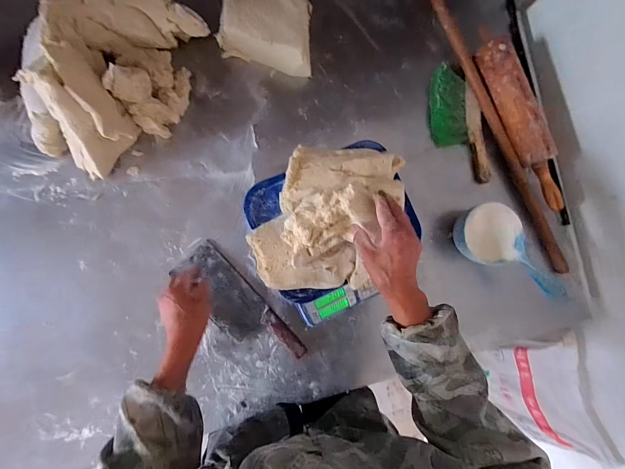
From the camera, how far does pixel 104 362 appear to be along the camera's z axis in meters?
0.615

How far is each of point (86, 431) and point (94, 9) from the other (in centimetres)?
78.1

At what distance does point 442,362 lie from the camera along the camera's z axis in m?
0.407

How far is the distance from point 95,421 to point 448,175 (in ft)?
2.906

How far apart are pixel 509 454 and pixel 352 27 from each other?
2.627 feet

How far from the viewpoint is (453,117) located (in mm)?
713

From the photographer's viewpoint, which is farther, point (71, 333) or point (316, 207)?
point (71, 333)

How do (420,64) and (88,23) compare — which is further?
(420,64)

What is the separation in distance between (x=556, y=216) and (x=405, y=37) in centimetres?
53.2

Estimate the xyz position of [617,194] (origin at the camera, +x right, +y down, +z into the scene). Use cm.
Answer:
(63.7, -8.4, 66.2)

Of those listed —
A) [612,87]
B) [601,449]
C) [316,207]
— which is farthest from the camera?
[601,449]

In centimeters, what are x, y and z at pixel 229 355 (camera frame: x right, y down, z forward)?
(-17.0, 24.9, 65.2)

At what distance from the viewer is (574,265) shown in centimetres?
72.6

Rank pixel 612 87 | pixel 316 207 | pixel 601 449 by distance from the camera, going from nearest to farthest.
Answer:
pixel 316 207
pixel 612 87
pixel 601 449

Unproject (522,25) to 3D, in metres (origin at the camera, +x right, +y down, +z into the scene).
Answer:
(0.486, -0.484, 0.734)

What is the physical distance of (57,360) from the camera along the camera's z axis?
60.5cm

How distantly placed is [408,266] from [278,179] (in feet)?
0.938

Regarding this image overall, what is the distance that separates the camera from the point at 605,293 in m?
0.747

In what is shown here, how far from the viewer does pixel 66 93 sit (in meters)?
0.516

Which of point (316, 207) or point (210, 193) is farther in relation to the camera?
point (210, 193)

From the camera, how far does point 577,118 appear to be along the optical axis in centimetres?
72.8

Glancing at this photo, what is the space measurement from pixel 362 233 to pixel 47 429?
27.40 inches

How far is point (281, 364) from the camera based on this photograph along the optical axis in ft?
2.192
